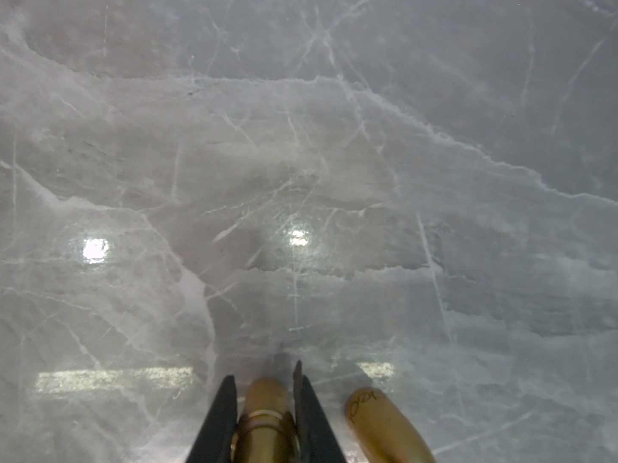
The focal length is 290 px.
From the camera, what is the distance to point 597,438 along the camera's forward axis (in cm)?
13.6

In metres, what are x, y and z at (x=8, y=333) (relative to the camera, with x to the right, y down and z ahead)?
(-0.123, 0.039, 0.100)

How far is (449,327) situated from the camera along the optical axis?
0.130 metres

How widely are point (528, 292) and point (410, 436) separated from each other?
0.080m

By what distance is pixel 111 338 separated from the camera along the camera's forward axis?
0.106 m

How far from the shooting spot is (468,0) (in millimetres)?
143

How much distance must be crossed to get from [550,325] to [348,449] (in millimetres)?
97

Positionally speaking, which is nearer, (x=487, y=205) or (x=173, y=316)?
(x=173, y=316)

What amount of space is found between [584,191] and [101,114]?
0.213 metres

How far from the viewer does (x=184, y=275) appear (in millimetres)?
113

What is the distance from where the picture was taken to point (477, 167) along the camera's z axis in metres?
0.137

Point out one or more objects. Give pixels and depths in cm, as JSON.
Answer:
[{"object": "cap", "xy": [388, 438], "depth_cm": 9.7}, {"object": "upright lipstick", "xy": [264, 425], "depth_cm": 7.7}]

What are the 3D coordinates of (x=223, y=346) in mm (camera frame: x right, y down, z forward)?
(-36, 44, 114)

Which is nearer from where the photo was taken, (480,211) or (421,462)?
(421,462)

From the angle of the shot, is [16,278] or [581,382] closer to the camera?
[16,278]

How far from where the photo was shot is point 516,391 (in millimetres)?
132

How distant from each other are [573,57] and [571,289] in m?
0.097

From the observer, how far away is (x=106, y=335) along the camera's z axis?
106 millimetres
